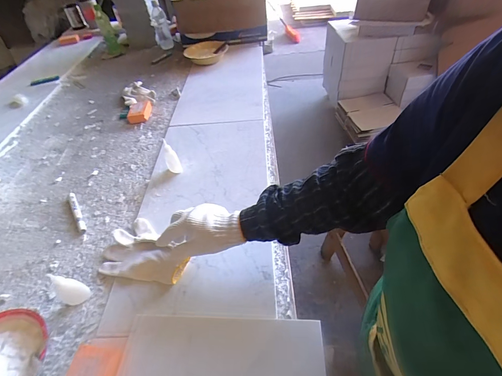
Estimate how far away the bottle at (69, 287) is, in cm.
49.6
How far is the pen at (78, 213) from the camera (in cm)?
67.1
